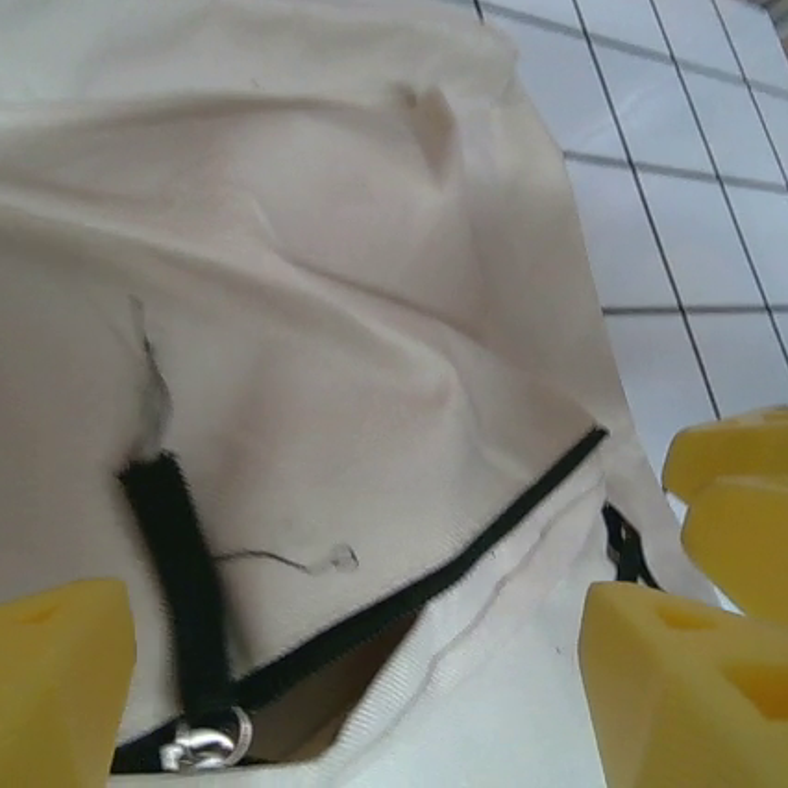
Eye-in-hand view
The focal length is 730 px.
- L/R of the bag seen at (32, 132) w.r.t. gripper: Left
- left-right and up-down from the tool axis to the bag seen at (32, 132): 92 millimeters left / 35 millimeters up
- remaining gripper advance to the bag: 143 millimeters
